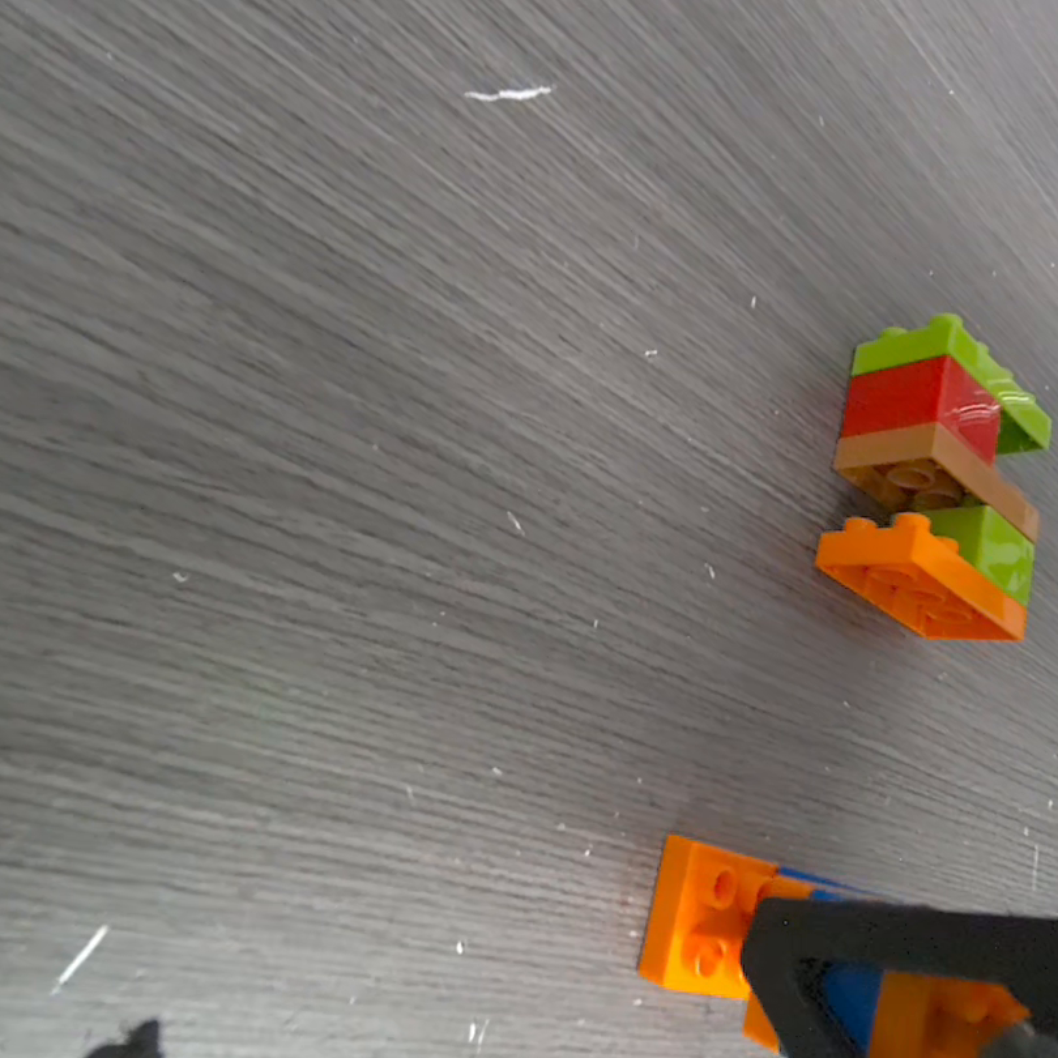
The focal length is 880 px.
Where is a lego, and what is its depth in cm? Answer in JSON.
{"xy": [912, 469], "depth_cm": 25.0}
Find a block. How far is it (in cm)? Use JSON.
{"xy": [912, 572], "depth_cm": 24.0}
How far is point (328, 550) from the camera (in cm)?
16.2
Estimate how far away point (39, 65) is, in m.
0.14
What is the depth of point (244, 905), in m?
0.15
